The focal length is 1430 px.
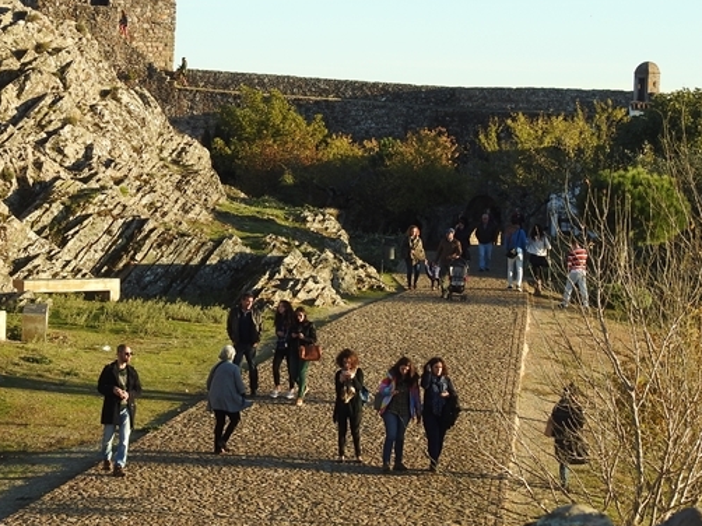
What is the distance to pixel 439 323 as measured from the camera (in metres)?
29.8

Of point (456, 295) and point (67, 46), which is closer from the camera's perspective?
point (456, 295)

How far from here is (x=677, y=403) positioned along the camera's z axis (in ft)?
43.7

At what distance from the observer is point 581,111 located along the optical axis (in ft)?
178

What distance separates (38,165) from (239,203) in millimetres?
8054

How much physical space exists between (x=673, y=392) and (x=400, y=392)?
449 centimetres

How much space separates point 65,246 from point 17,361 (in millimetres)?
9969

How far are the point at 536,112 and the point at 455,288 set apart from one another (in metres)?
26.2

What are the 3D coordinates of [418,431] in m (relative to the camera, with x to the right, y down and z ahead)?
(0.95, 2.35, 19.97)

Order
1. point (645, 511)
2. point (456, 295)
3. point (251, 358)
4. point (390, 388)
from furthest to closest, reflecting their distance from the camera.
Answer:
1. point (456, 295)
2. point (251, 358)
3. point (390, 388)
4. point (645, 511)

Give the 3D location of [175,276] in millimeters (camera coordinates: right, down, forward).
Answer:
(-4275, 324, 34809)

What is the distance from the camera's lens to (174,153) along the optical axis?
4316 centimetres

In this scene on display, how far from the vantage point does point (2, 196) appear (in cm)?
3507

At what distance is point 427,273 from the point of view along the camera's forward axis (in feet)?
134

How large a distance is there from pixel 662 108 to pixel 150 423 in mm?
30892

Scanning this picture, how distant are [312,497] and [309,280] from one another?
1769 cm

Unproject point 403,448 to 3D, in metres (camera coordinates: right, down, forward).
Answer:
(0.67, 2.37, 18.28)

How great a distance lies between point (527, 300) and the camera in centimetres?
3326

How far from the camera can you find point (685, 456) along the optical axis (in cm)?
1293

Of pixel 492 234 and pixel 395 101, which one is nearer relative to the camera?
pixel 492 234

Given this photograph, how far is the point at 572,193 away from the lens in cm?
4415

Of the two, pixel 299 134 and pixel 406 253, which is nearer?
pixel 406 253

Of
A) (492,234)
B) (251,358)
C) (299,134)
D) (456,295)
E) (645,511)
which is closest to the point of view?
(645,511)
